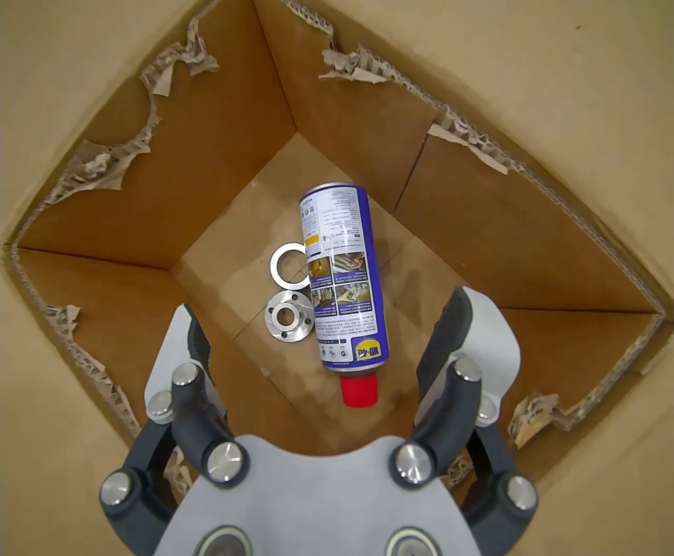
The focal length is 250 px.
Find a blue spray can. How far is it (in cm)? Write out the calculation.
Position in the image: (342, 279)
Endpoints: (330, 183), (362, 407)
Apparent size = sqrt((362 - 330)^2 + (407 - 183)^2) = 226 px
True size ≈ 18.9 cm
Distance = focal length * true size / apparent size = 250 * 18.9 / 226 = 20.9 cm
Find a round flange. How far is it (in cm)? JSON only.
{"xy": [289, 316], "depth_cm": 28.1}
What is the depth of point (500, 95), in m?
0.106
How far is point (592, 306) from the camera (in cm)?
13.8
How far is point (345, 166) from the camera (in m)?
0.259
